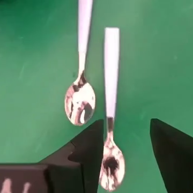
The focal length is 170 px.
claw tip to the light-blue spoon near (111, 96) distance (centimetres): 7
